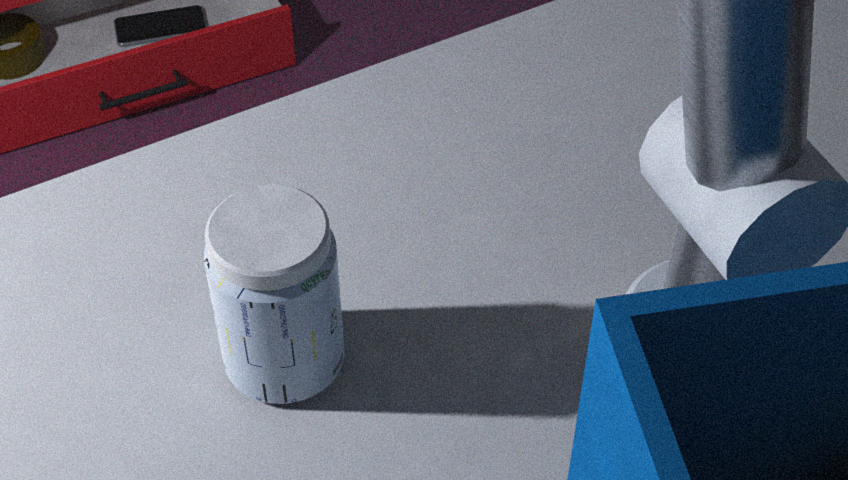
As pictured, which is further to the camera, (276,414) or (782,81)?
(276,414)

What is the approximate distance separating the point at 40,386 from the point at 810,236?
0.445 meters

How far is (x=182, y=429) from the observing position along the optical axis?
0.750 metres

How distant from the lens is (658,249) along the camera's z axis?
0.842 metres

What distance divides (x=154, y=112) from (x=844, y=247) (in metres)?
1.402

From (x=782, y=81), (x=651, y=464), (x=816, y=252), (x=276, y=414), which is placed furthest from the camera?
(x=276, y=414)

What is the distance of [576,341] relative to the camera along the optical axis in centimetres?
79.3

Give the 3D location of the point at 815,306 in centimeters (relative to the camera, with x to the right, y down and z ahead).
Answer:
(16.3, 2.8, 54.3)

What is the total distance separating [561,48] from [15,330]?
442 millimetres

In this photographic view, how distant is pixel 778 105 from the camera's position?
23.13 inches

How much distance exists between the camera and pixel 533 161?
2.937 ft

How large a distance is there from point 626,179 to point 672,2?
199 mm

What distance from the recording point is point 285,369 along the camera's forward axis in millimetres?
731

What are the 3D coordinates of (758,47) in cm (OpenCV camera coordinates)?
(14.3, -8.2, 55.6)

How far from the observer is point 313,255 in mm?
682

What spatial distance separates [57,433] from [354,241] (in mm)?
221

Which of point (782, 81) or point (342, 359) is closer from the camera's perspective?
point (782, 81)

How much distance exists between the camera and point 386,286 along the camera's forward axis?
82.1cm

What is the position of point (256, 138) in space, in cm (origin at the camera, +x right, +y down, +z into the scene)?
(-11.7, -7.1, 91.0)

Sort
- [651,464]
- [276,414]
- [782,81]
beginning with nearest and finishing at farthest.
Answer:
[651,464] < [782,81] < [276,414]

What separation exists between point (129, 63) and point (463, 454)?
136.5 cm

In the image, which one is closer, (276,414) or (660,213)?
(276,414)

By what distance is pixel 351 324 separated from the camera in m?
0.801
